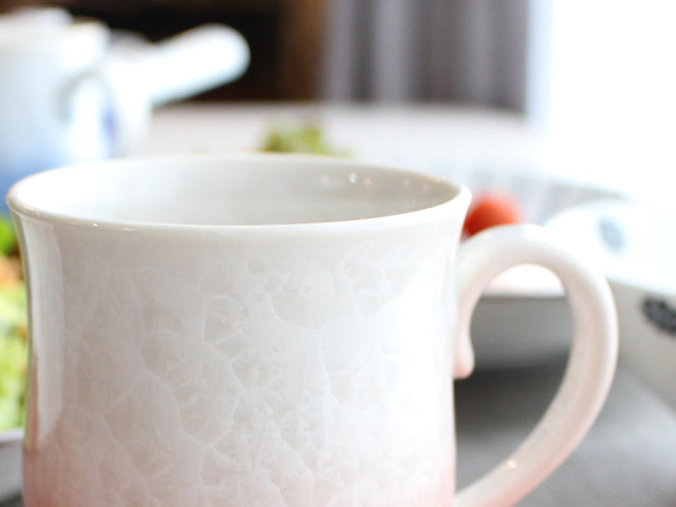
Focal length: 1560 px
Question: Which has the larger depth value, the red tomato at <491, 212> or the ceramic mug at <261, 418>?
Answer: red tomato

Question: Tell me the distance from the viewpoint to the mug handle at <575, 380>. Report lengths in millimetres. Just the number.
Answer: 306

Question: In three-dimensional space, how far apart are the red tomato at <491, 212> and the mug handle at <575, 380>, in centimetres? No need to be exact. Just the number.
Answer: 23

